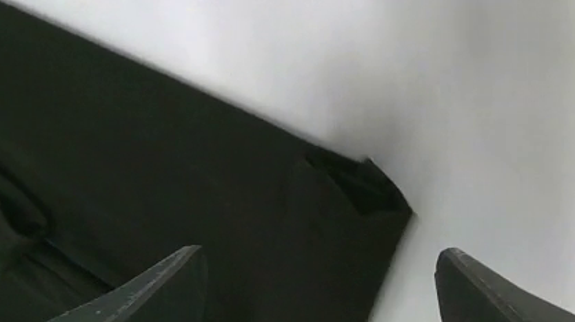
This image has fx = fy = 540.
(1) In the approach direction, what's the distance between the fingertips and the black cloth at <47, 164>?
Solution: ~12.3 centimeters
(2) The black cloth at <47, 164> left of the gripper? (yes/no)
Solution: Yes
